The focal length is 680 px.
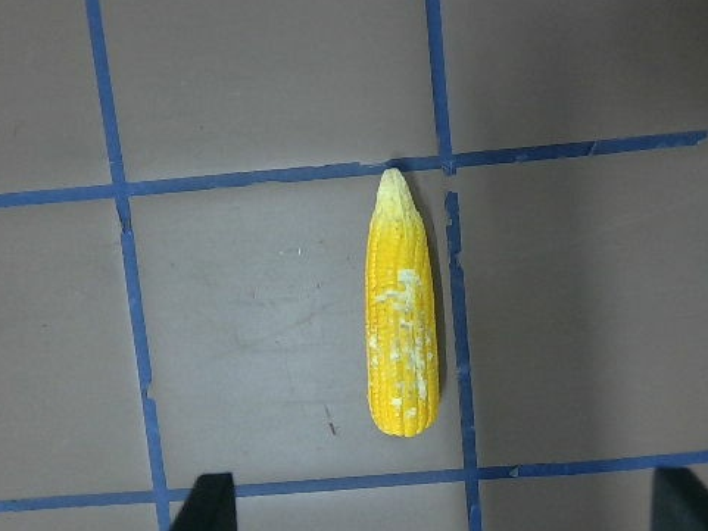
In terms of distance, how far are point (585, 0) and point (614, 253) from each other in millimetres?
176

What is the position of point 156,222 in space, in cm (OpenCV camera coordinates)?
(-14.2, -3.1, 49.9)

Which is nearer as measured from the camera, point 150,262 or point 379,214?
point 379,214

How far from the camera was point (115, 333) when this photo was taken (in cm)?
51.5

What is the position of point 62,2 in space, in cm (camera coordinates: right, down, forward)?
(-20.2, -18.3, 47.7)

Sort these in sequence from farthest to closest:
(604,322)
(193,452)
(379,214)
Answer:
(193,452) → (604,322) → (379,214)

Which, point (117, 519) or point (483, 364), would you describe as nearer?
point (483, 364)

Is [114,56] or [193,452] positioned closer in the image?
[114,56]

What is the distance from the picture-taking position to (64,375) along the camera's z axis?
52.4 centimetres

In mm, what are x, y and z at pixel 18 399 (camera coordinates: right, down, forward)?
(-253, 101, 530)

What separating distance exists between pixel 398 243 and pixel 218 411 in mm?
194

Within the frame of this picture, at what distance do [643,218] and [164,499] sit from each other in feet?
1.358

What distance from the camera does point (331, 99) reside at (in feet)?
1.559

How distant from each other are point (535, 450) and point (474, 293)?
12.8cm

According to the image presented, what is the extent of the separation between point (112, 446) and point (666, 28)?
1.645ft

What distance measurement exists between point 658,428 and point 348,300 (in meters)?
0.248

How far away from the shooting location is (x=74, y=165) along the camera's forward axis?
496mm

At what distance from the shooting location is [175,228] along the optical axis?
1.636 feet

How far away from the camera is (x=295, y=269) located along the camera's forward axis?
498mm

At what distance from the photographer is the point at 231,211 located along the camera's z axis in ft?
1.620

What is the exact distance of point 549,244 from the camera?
0.481m

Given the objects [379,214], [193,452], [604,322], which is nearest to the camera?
[379,214]

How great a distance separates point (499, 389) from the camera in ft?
1.648
